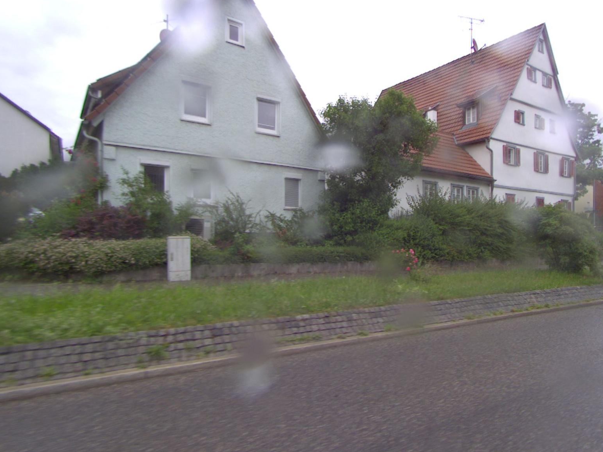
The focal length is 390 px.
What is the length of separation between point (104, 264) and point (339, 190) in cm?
757

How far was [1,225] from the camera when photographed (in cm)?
1052

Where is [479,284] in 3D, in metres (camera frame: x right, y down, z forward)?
(3.71, 1.18, 7.84)

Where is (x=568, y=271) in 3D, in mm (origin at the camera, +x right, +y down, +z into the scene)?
(7333, 1191, 10213)

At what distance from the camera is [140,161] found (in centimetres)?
1091

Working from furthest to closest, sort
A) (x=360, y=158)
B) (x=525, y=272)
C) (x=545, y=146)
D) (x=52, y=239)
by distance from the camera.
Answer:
(x=545, y=146) → (x=360, y=158) → (x=525, y=272) → (x=52, y=239)

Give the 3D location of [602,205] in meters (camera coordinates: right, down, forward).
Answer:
(49.20, -3.32, 60.55)

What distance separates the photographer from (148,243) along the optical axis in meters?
8.92

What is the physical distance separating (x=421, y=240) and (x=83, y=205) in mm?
9706

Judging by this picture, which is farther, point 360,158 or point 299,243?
point 360,158

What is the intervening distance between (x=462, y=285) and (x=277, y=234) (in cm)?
577

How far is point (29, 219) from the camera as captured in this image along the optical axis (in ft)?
34.9

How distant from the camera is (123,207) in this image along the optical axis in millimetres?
9028

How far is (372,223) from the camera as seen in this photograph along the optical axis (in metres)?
12.2

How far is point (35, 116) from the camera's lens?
28.8 m

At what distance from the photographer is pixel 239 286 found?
21.4 feet

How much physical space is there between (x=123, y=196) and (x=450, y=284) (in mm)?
8473

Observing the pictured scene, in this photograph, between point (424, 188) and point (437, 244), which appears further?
point (424, 188)

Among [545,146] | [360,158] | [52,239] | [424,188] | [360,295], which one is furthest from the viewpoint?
[545,146]

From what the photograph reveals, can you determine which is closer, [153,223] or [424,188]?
[153,223]

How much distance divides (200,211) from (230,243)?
170 cm

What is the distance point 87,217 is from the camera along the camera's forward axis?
902cm

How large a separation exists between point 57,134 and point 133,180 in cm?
2376
